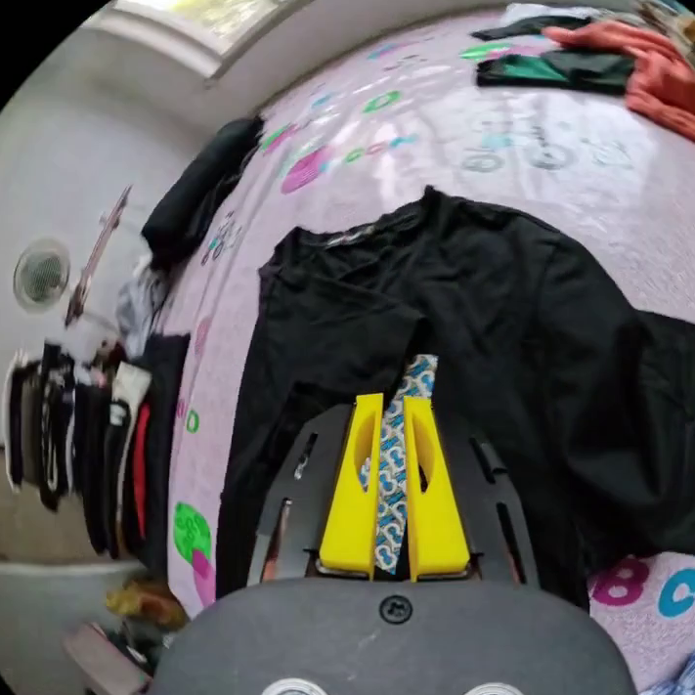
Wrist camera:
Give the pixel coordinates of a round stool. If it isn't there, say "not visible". not visible
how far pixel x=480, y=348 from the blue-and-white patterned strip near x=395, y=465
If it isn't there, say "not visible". 12 centimetres.
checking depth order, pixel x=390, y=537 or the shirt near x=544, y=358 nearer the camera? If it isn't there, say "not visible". The shirt near x=544, y=358.
